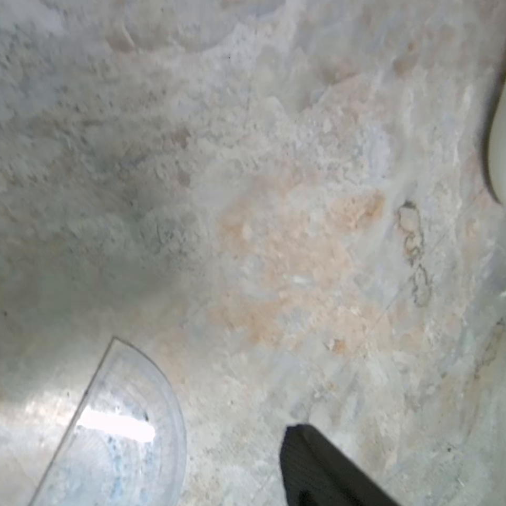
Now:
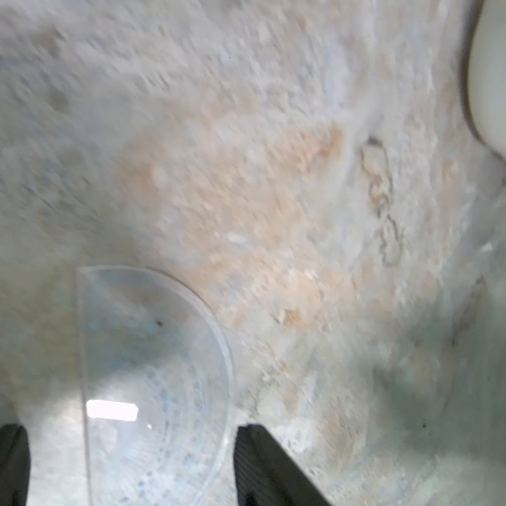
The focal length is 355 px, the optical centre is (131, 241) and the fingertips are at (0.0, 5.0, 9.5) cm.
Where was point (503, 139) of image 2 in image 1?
out of view
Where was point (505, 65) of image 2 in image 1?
out of view
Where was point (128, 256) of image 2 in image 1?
[221, 292]
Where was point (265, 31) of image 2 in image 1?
[328, 124]
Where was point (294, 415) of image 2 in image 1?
[338, 429]
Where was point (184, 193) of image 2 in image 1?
[263, 244]
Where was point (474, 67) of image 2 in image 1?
[493, 143]
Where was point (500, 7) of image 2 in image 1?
out of view
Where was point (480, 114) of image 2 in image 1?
[499, 181]
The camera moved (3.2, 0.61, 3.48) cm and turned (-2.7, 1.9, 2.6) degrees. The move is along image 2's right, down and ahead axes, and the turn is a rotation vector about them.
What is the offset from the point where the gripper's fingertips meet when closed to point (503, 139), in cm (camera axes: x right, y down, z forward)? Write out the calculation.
In image 1: out of view, so can't triangulate
Depth by eye ≈ 15.1 cm
Right of the camera ≈ 15.9 cm
Down from the camera ≈ -4.1 cm
From the fingertips = (right, down, depth) - fingertips = (15.9, -4.1, 15.1) - (0.0, 5.0, 9.5) = (15.9, -9.1, 5.6) cm
If I closed now, would that point be between the fingertips? no
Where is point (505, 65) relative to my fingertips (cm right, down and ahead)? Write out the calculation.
In image 1: out of view, so can't triangulate
Depth by eye ≈ 13.7 cm
Right of the camera ≈ 14.5 cm
Down from the camera ≈ -6.4 cm
From the fingertips = (right, down, depth) - fingertips = (14.5, -6.4, 13.7) - (0.0, 5.0, 9.5) = (14.5, -11.4, 4.2) cm
If I closed now, would that point be between the fingertips? no
